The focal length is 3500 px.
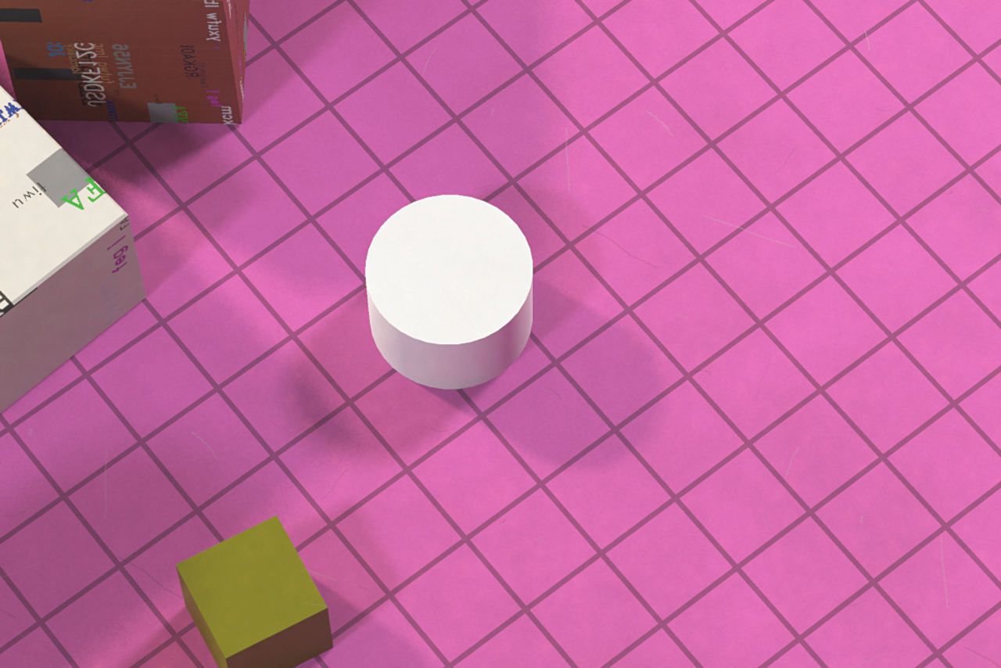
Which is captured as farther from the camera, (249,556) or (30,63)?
(30,63)

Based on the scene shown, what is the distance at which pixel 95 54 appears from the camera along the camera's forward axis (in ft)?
3.240

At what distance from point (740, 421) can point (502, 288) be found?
0.078 meters

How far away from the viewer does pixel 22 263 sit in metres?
0.945

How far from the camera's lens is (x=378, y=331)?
97.9 cm

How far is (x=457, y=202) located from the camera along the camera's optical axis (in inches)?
38.50

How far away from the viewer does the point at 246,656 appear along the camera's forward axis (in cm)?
92.6

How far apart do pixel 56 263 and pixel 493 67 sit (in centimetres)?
15.7

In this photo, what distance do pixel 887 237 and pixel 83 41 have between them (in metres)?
0.236

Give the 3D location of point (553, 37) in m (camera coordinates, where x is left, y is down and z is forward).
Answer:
(-0.016, -0.088, 1.035)

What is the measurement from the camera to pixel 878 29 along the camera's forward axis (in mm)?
1035

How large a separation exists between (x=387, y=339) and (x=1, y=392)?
108mm

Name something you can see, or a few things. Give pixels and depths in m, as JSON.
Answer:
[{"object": "cylinder", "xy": [450, 291], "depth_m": 0.966}]

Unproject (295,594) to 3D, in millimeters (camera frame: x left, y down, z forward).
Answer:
(54, 69, 927)

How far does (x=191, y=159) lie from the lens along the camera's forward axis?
3.340ft

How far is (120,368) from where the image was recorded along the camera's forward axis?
0.989 metres
